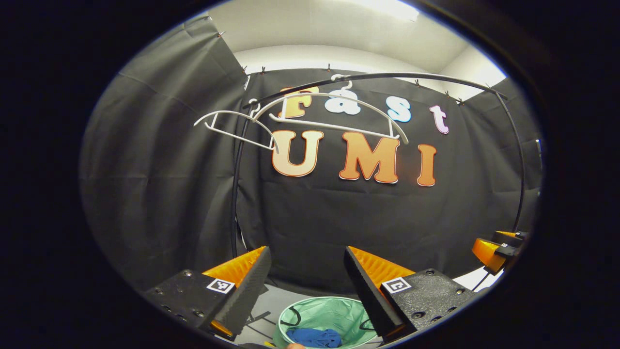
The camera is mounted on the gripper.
I want to know how far pixel x=306, y=199 is from the camera.
A. 139.7 centimeters
B. 88.7 centimeters
Answer:
B
50 centimeters: is pixel x=299, y=186 farther than that from the camera?
A. No
B. Yes
Answer:
B
Find the distance between pixel x=310, y=100 and pixel x=299, y=186.
A. 88.8 centimeters
B. 63.0 centimeters
C. 125.4 centimeters
Answer:
B
Tell me how far it is between pixel x=266, y=80 and pixel x=329, y=110.
A. 62.1 centimeters
B. 121.5 centimeters
C. 31.8 centimeters
Answer:
A
Pixel x=266, y=80 and pixel x=372, y=186: which one is nearer to the camera?
A. pixel x=372, y=186
B. pixel x=266, y=80
Answer:
A
